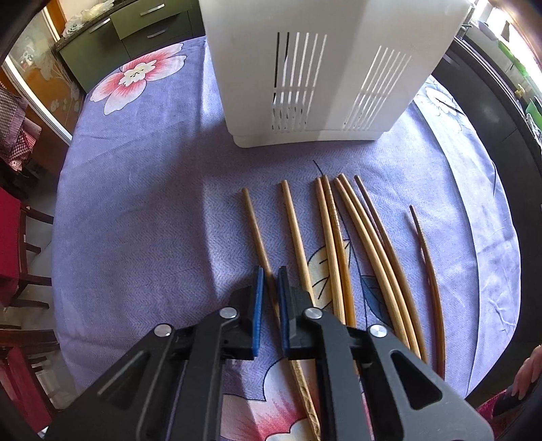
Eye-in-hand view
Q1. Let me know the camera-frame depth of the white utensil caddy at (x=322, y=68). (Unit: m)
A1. 0.085

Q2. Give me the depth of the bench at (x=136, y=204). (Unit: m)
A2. 0.141

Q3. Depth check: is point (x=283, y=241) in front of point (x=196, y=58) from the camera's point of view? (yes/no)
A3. yes

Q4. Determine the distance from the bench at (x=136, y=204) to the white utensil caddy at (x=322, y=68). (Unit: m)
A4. 0.159

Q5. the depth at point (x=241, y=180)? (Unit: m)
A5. 0.147

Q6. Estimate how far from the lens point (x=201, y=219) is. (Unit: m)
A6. 0.138

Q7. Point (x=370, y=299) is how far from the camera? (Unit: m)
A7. 0.125

